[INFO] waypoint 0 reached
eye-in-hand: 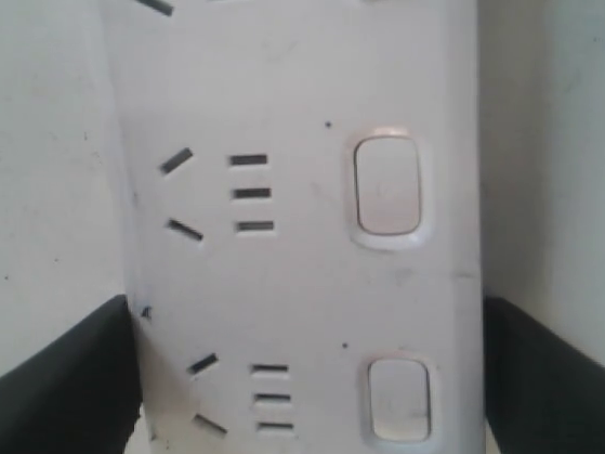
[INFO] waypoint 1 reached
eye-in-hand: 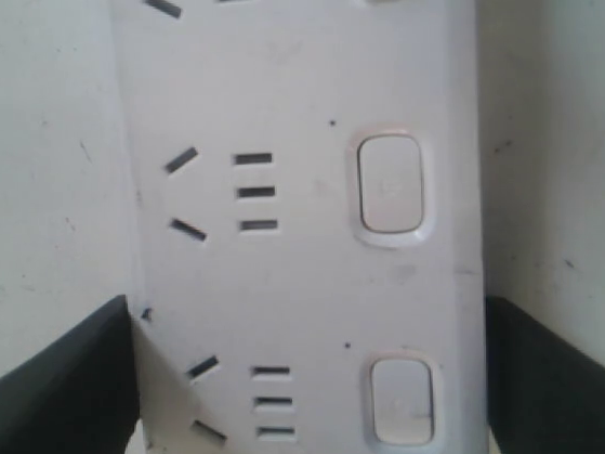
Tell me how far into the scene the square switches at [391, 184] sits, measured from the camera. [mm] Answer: About 86 mm.
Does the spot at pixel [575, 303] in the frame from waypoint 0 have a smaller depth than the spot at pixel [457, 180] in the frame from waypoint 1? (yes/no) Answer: No.
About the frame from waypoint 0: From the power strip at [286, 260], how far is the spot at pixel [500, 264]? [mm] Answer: About 48 mm.
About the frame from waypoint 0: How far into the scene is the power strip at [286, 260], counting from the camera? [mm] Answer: About 92 mm.
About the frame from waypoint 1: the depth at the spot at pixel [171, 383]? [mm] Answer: About 101 mm.
